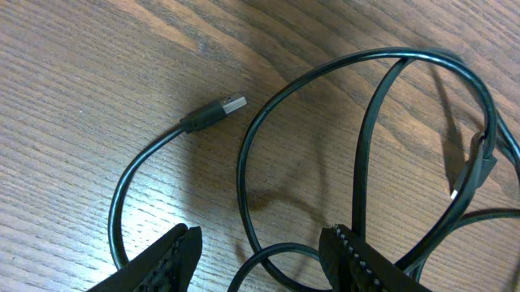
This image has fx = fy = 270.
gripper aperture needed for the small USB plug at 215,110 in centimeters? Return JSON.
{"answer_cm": 1.1}
